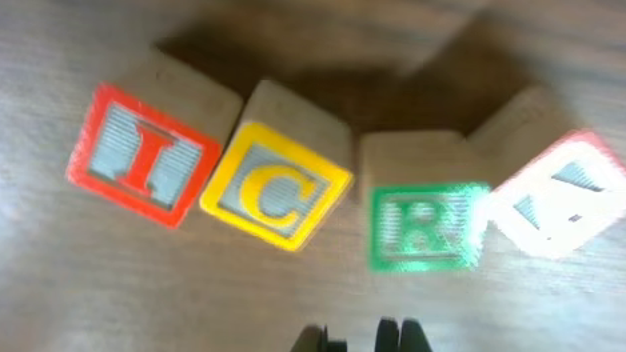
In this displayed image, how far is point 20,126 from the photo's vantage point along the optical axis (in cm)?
13.5

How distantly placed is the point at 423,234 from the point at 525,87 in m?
0.054

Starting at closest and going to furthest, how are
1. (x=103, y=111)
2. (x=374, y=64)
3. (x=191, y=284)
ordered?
1. (x=103, y=111)
2. (x=374, y=64)
3. (x=191, y=284)

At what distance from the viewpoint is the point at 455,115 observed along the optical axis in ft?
0.424

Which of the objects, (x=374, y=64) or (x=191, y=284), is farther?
(x=191, y=284)

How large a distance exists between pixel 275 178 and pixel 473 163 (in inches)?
2.08

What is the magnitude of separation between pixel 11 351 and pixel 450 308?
19.0cm

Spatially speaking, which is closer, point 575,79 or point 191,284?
point 575,79

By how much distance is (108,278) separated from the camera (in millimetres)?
167

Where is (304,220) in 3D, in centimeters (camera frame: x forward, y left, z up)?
(11.4, 0.2, -1.2)

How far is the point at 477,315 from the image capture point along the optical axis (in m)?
0.173

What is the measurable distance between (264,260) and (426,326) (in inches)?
2.92

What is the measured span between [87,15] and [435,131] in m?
0.102

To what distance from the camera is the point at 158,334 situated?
0.184m

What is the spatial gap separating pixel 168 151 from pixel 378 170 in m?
0.052

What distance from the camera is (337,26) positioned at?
11.7cm

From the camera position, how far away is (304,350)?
0.249ft

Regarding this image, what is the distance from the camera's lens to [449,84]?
0.408 feet

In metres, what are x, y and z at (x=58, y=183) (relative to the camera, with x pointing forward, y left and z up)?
(0.146, 0.084, -0.003)

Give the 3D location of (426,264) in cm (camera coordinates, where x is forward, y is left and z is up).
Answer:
(11.8, -3.2, -2.5)

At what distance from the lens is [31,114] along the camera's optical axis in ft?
0.438

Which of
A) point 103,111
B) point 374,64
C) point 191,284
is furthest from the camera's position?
point 191,284

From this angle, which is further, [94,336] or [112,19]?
[94,336]
